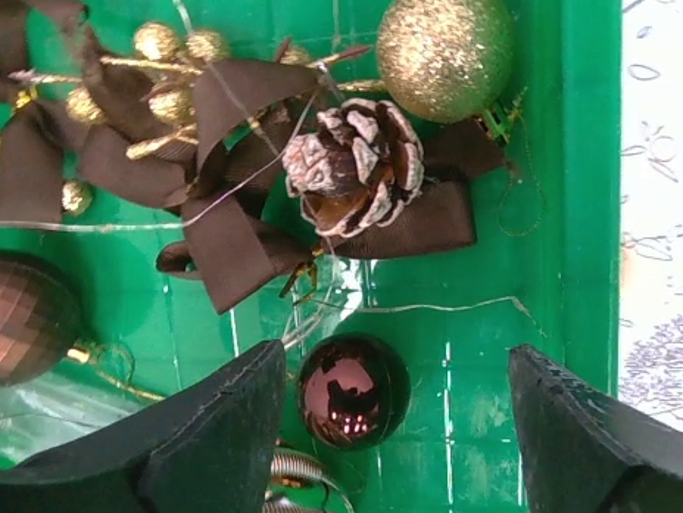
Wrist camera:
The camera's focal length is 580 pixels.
### With columns numbered from the left edge, is the column shift that would bring the gold glitter bauble @ [448, 28] to the centre positive or negative? Format: JSON
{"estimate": "negative"}

### With x growing to the right, is centre_x minus the gold glitter bauble @ [448, 28]'s x greater than zero? Format: JSON
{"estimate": "no"}

